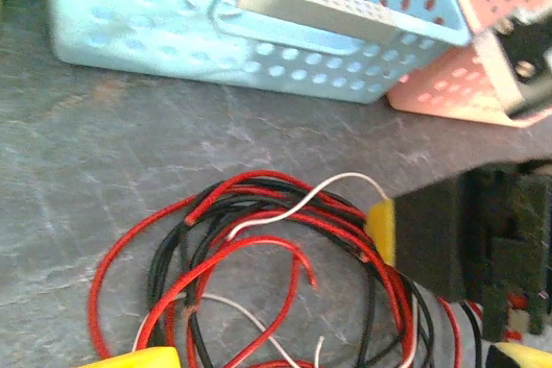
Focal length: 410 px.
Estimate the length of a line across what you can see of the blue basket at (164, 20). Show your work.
Actual size: about 20.6 cm
Opposite edges: (52, 33), (469, 33)
Size in the image = 469 - 52 = 417 px
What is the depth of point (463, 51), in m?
0.243
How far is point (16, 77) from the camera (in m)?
0.173
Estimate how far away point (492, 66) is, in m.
0.166
